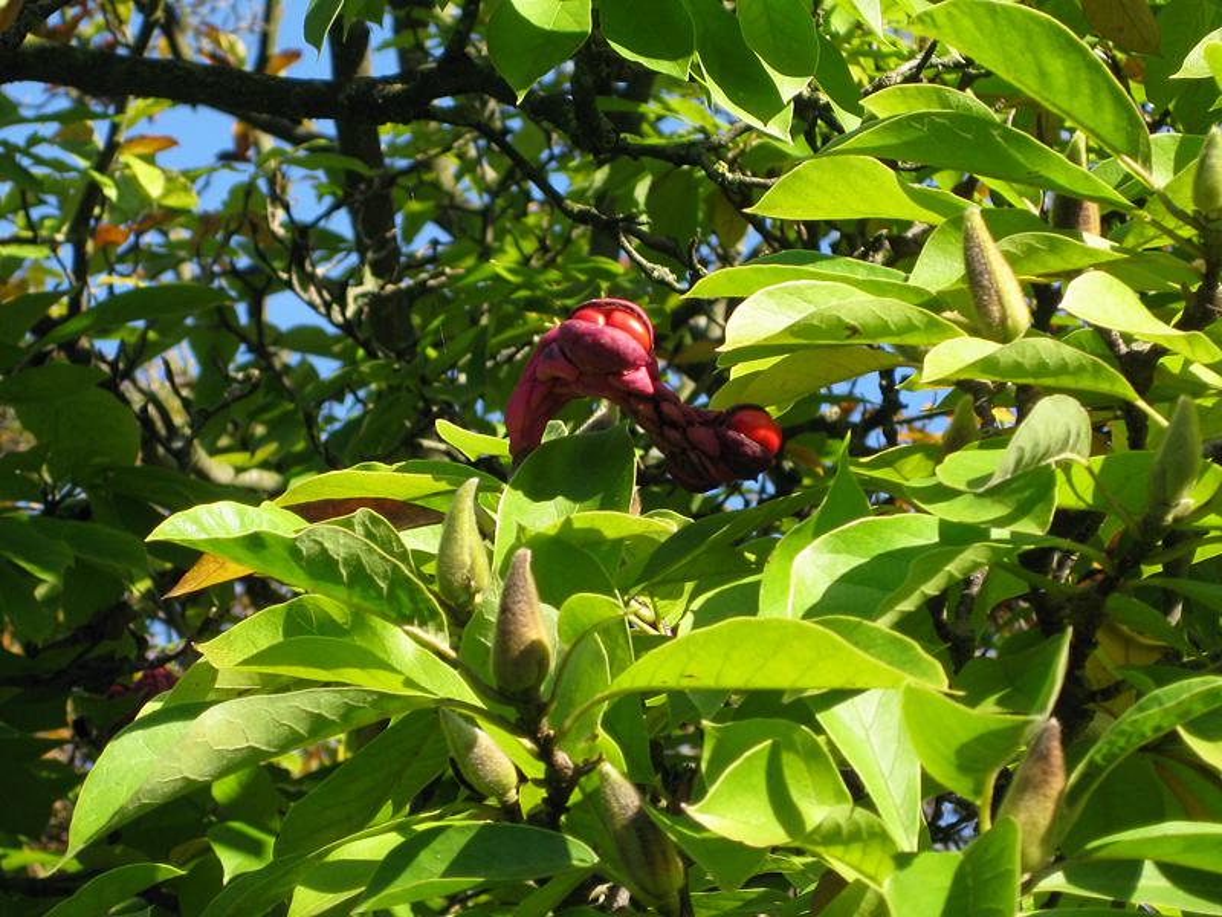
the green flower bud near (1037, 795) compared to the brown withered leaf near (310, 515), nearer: the green flower bud
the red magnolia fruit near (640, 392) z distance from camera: 74 cm
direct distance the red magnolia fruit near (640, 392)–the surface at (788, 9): 17 cm
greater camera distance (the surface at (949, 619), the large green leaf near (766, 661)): the surface at (949, 619)
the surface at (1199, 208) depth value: 69 cm
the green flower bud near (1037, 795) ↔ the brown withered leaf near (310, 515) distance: 29 cm
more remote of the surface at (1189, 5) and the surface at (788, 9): the surface at (1189, 5)
